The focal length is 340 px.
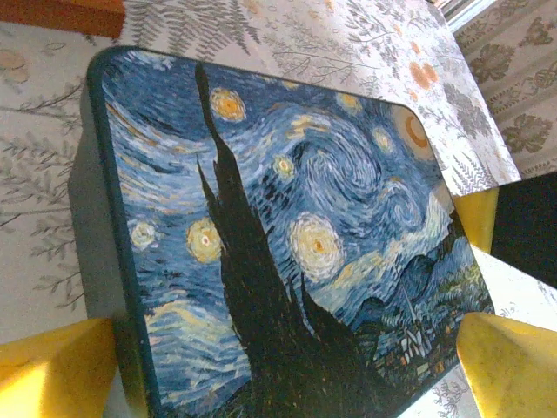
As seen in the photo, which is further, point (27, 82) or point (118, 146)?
point (27, 82)

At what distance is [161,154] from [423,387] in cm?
11.9

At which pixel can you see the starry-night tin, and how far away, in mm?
[261,218], 104 mm

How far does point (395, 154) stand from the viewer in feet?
0.540

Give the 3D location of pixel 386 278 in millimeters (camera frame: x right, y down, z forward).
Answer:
(40, 26, 130)

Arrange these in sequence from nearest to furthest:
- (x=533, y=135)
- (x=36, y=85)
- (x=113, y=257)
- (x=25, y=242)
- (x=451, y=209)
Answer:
(x=113, y=257) → (x=25, y=242) → (x=36, y=85) → (x=451, y=209) → (x=533, y=135)

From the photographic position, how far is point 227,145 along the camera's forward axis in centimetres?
10.4

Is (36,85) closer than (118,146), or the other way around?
(118,146)

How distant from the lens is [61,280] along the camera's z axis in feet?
0.428

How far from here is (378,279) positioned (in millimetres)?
127

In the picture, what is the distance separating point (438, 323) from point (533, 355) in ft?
0.252

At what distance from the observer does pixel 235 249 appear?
95mm

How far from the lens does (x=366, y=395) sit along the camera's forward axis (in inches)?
4.14

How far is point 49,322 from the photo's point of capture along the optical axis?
0.124 m

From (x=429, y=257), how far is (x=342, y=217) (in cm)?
5.5

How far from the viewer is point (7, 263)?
0.402 feet

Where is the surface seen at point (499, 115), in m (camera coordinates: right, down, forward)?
(0.388, -0.168, 0.599)

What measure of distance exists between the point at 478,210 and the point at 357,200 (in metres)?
0.085
